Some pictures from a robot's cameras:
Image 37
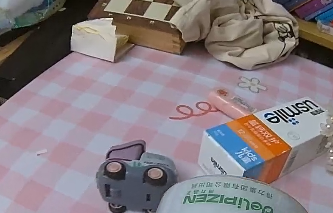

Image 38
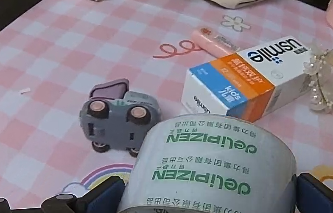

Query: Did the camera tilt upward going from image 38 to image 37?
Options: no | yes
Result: yes
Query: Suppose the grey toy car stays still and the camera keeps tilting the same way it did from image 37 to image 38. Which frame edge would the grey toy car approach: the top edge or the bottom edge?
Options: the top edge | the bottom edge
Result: the top edge
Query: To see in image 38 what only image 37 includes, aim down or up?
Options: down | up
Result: up
